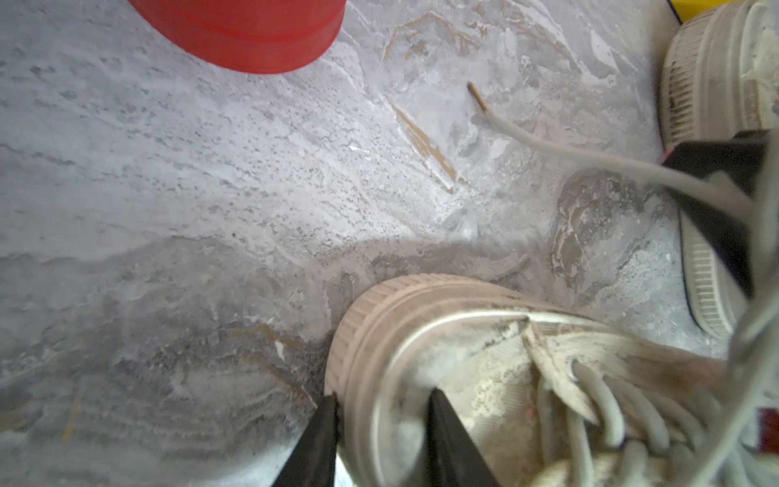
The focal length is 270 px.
the shoe at (582,404) from gripper fingertips (m): 0.074
